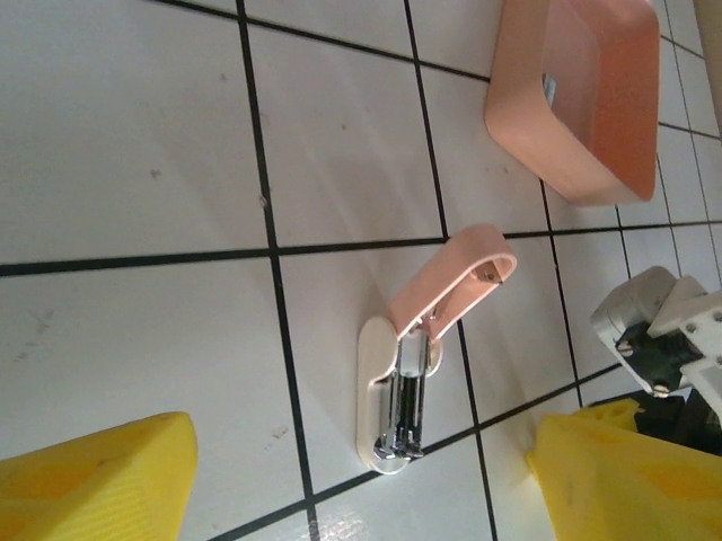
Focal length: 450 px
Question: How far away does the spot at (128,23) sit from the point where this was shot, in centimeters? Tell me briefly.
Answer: Depth: 16.0 cm.

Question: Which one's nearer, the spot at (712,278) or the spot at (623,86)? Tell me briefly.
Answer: It's the spot at (623,86).

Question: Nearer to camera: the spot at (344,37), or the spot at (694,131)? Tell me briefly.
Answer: The spot at (344,37), it seems.

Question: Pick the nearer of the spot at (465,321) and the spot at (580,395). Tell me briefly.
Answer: The nearer one is the spot at (465,321).

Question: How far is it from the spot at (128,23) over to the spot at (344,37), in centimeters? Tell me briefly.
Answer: It comes to 9.9 cm.

